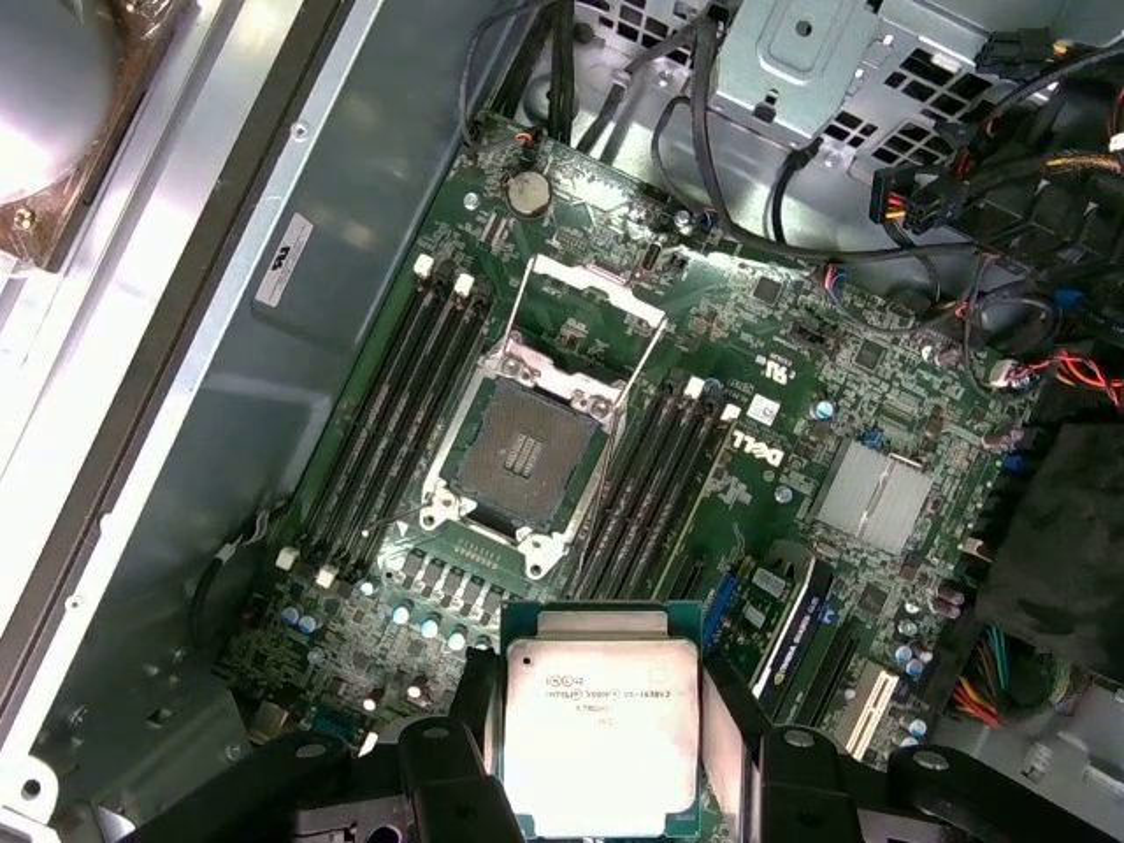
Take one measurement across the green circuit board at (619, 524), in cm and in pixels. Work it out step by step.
Physical size: about 29.2 cm
Edges: (342, 394), (892, 653)
Size in the image = sqrt((892 - 342)^2 + (653 - 394)^2) = 608 px
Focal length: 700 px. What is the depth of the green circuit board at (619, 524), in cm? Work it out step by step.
Distance = focal length * physical size / size in the image = 700 * 29.2 / 608 = 33.6 cm
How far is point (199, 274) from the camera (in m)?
0.18
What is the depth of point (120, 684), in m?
0.24
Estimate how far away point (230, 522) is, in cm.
28.3
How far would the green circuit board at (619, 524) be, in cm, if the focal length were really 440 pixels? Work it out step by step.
Distance = focal length * physical size / size in the image = 440 * 29.2 / 608 = 21.1 cm
